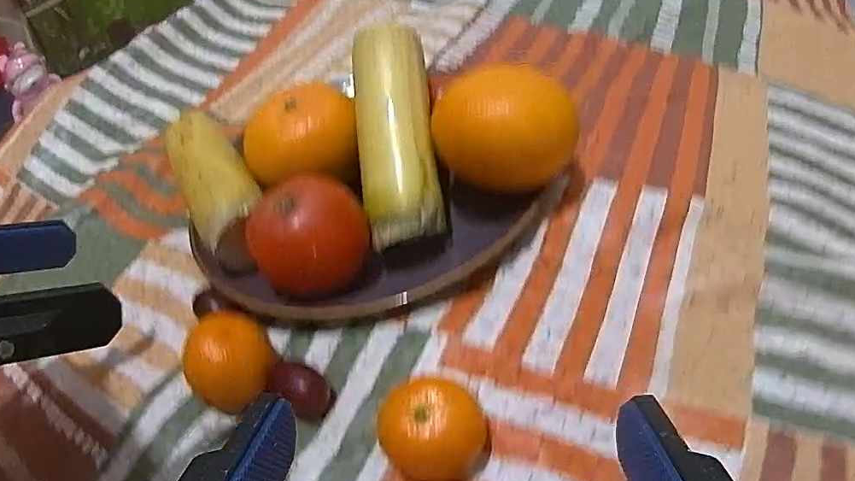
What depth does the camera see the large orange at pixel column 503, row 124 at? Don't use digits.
eight inches

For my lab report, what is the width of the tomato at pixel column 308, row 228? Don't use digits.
two inches

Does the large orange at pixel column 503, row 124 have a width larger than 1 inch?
yes

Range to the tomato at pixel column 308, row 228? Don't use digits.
eight inches

